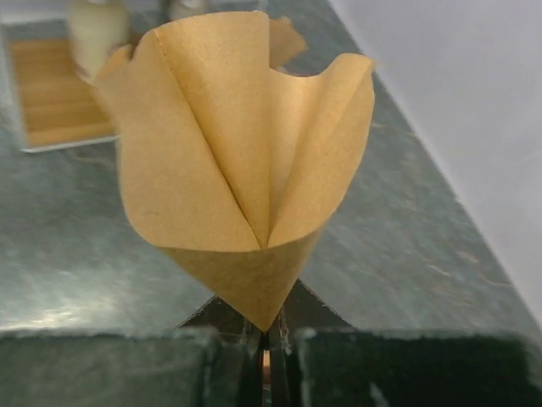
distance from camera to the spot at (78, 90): 0.606 m
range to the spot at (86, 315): 0.488 m
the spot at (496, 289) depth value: 0.661 m
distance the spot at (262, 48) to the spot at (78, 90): 0.583 m
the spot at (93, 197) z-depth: 0.553 m
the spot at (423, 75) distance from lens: 0.736 m
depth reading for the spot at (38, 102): 0.581 m
